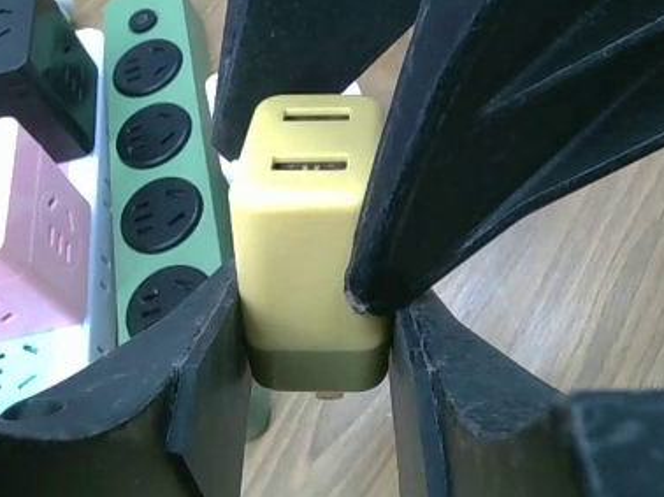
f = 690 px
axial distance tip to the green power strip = 0.086 meters
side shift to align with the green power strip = 0.066 meters left
